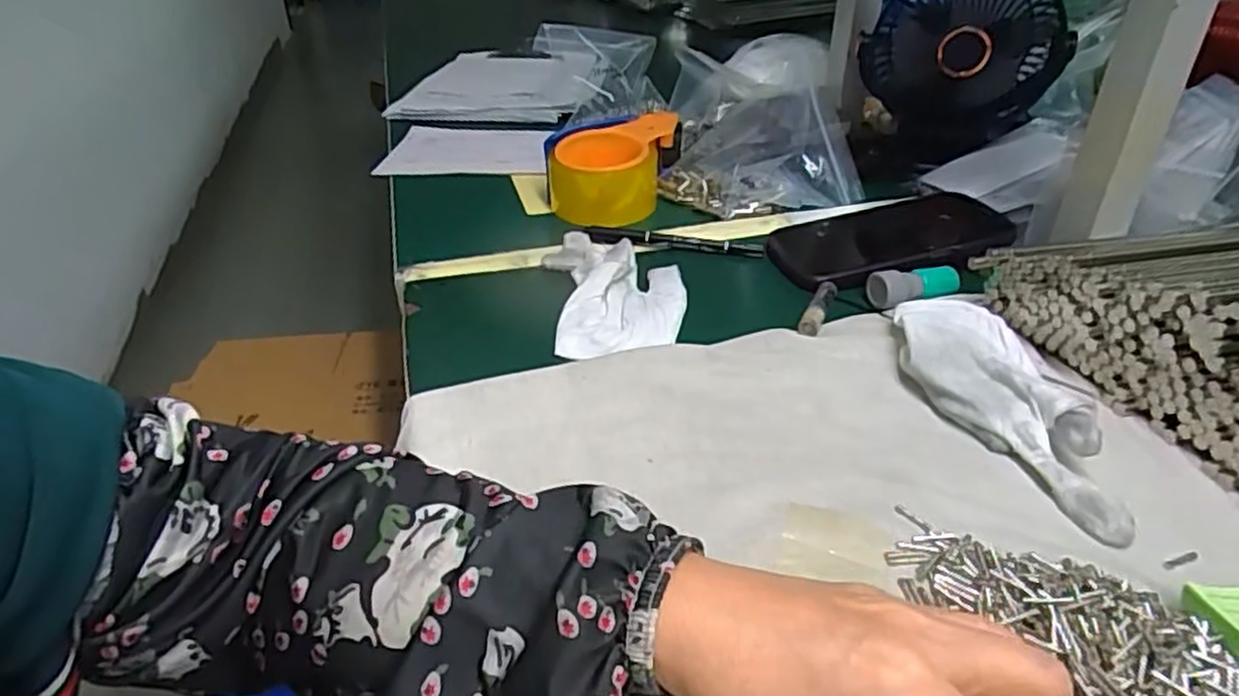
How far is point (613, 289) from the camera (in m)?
0.492
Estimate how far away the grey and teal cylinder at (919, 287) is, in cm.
49.3
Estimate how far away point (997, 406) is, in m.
0.371
